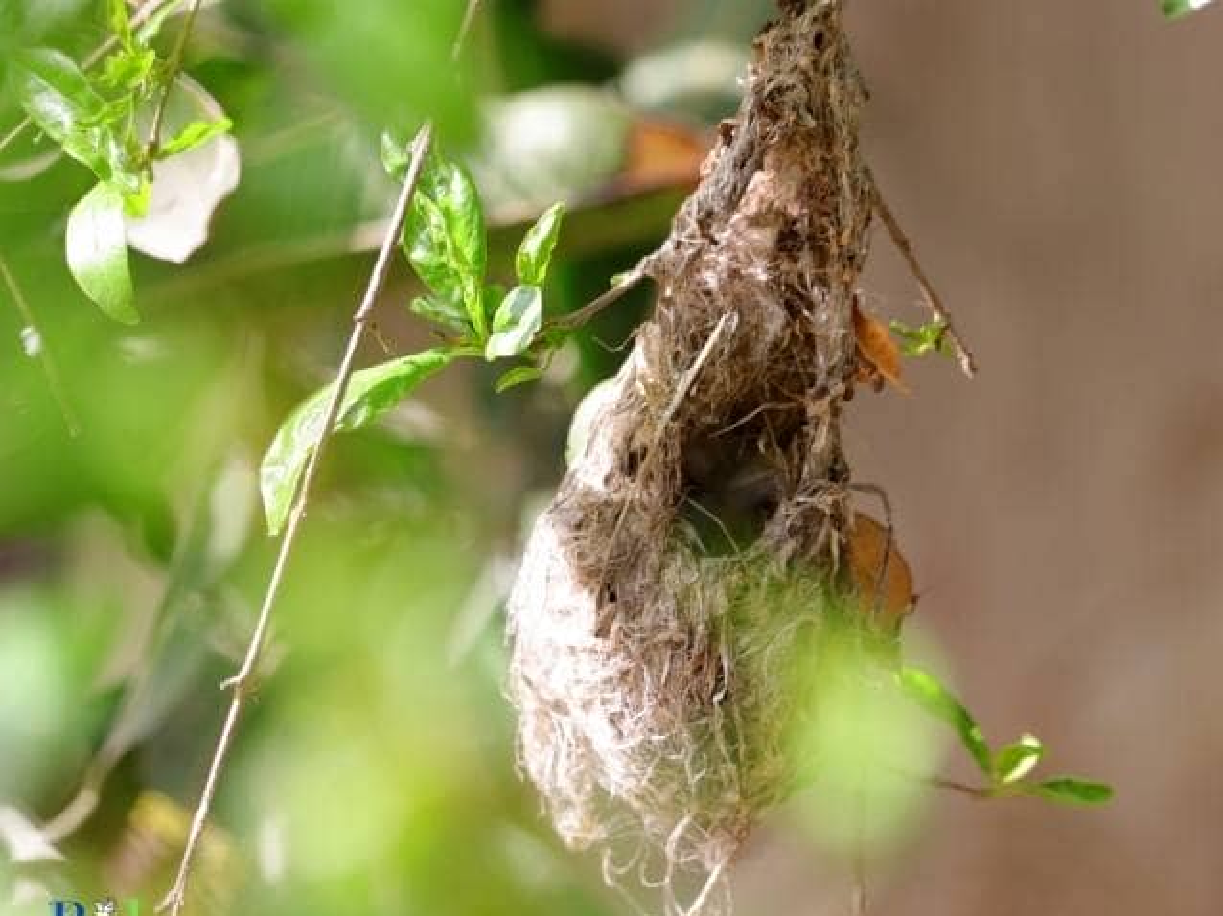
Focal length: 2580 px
**How much length does the green leaf sprig at (x=1001, y=761) have? Use centimetres. Roughly is fine.**
Approx. 6 centimetres

**Ranking the green leaf sprig at (x=1001, y=761) and the twig at (x=292, y=531) by distance from the camera, which comes out farther?**
The green leaf sprig

